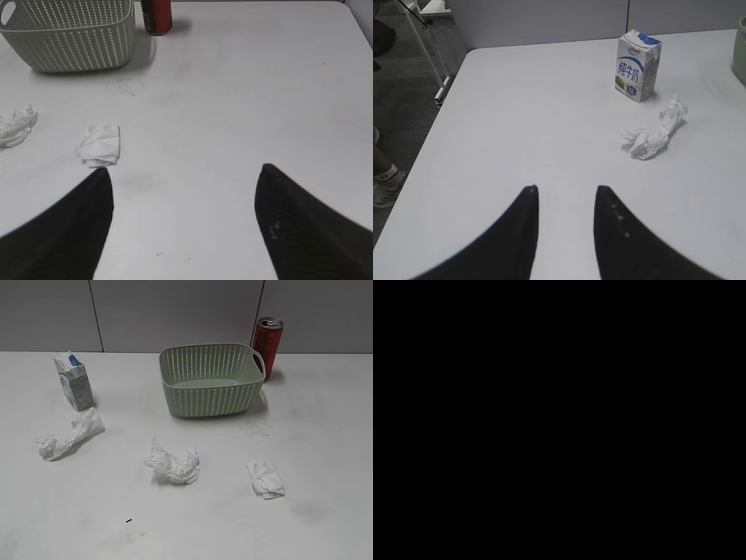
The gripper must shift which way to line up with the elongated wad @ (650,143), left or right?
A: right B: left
A: right
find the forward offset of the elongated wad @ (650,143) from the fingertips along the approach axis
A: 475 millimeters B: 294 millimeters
B: 294 millimeters
